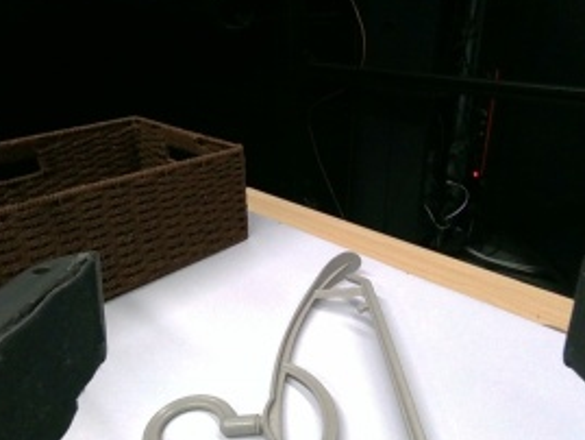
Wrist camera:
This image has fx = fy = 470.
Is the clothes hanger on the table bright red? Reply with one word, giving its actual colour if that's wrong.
Grey
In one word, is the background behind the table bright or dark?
Dark
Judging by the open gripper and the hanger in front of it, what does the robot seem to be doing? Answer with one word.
Grasping
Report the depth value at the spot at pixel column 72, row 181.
679 mm
